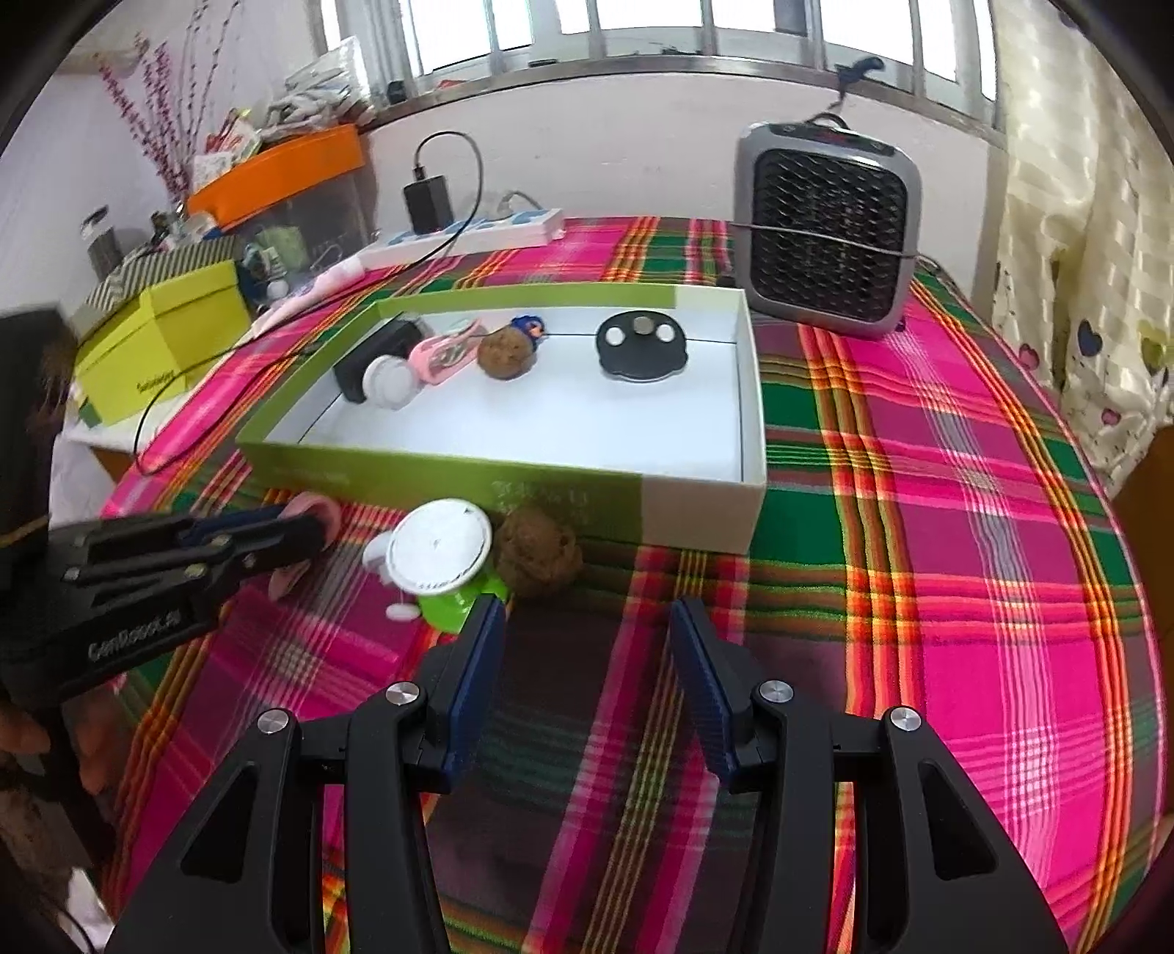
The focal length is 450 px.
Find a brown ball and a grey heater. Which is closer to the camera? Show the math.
Brown ball: at (507, 352), depth ≈ 22.2 cm
Grey heater: at (825, 200), depth ≈ 18.7 cm
Depths: 18.7 < 22.2
Closer to the camera: grey heater
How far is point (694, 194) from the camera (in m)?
0.475
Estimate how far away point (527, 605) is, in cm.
14.7
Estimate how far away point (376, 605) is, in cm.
15.2
